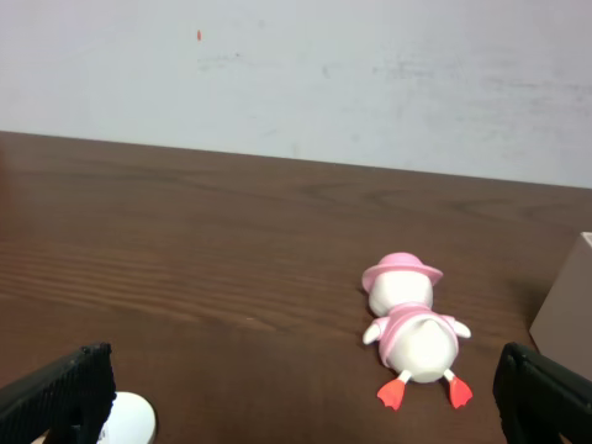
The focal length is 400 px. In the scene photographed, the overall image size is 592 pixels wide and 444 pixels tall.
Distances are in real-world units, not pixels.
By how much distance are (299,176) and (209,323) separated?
29.2 centimetres

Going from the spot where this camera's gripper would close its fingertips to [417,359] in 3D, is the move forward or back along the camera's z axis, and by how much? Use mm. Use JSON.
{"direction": "forward", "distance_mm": 171}

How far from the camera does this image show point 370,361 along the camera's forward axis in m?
0.301

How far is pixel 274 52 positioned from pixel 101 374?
1.672 ft

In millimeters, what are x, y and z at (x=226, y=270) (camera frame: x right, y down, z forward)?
(-66, 46, 381)

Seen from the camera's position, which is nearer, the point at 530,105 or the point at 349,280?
the point at 349,280

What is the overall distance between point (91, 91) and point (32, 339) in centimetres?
41.4

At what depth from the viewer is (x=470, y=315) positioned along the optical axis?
0.351m

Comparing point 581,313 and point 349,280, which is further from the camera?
point 349,280

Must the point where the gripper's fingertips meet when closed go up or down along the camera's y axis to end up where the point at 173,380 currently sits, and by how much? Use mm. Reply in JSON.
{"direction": "down", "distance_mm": 76}

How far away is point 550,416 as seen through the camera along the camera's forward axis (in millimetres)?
76

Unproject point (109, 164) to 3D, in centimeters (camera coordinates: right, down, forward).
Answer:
(-25.9, -8.0, 55.7)

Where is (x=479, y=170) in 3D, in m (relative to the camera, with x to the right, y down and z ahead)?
(0.272, -0.076, 0.591)

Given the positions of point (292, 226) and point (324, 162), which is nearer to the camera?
point (292, 226)

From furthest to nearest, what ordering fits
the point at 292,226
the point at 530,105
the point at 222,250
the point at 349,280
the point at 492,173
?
the point at 492,173, the point at 530,105, the point at 292,226, the point at 222,250, the point at 349,280

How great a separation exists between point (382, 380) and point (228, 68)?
17.47 inches

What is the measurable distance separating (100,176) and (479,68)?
51.4 cm

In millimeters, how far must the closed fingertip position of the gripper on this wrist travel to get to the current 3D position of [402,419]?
206

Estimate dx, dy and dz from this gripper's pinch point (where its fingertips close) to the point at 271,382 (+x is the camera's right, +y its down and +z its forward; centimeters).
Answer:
(-1.7, 7.9, 18.5)

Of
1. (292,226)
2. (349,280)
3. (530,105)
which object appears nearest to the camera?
(349,280)

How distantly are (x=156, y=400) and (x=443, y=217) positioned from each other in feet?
1.240

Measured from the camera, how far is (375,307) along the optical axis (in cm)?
32.5

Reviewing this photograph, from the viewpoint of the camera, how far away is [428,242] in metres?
0.445

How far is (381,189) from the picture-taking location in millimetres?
547

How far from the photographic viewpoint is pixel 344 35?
1.670 feet

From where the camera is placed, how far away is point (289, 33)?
516 mm

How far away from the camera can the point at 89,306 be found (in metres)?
0.330
